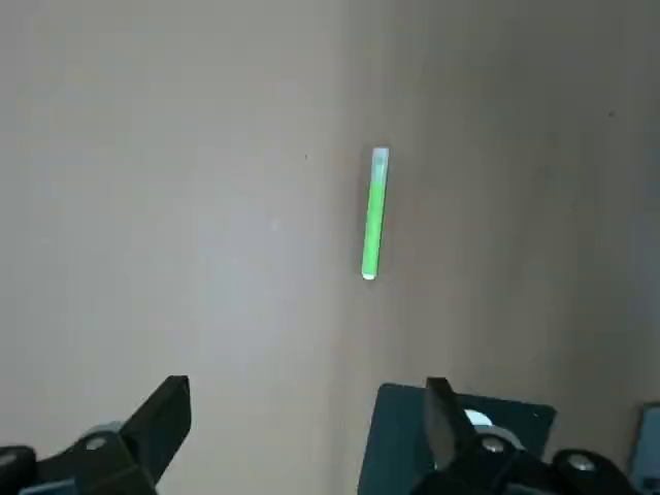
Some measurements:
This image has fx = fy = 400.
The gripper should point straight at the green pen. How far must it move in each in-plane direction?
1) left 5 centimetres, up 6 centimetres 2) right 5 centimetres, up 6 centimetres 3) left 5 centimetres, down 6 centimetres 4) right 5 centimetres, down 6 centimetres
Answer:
2
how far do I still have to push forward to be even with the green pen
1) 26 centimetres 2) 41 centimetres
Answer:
1
